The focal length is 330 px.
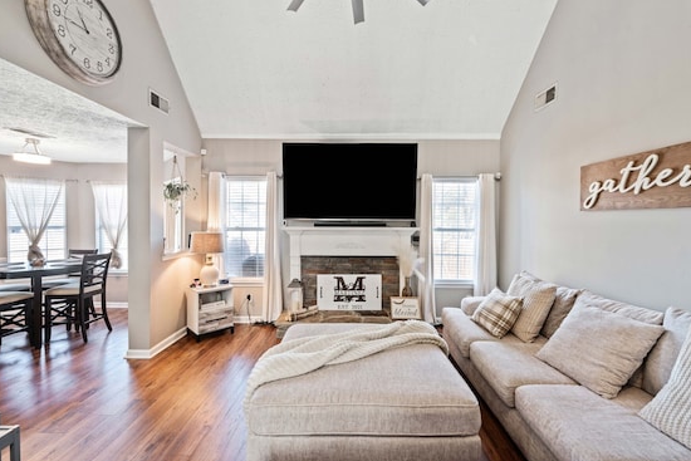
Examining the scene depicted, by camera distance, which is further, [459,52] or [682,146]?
[459,52]

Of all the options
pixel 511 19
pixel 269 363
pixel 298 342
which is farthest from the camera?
pixel 511 19

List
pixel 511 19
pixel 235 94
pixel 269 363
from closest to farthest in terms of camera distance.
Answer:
pixel 269 363 → pixel 511 19 → pixel 235 94

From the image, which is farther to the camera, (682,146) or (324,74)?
(324,74)

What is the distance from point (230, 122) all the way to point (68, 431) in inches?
141

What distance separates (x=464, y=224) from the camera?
463 cm

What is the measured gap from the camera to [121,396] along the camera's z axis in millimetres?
2762

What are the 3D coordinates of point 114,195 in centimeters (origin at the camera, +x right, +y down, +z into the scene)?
(-388, -60, 555)

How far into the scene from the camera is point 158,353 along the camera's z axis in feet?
11.8

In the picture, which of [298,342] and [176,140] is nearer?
[298,342]

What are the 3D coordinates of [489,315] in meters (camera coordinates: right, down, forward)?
(1.30, 0.77, 2.96)

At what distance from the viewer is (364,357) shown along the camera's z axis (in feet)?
7.24

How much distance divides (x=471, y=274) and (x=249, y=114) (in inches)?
148

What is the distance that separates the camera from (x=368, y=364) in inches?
83.2

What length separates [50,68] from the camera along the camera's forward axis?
2276 mm

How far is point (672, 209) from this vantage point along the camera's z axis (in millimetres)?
2096

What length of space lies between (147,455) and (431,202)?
386 centimetres

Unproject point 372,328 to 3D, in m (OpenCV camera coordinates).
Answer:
(0.22, 0.80, 2.67)

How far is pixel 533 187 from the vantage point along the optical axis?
146 inches

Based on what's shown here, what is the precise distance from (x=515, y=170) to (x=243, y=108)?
11.8 ft

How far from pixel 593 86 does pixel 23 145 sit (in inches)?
253

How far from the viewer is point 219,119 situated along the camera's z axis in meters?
4.41

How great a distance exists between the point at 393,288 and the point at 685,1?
12.1 ft
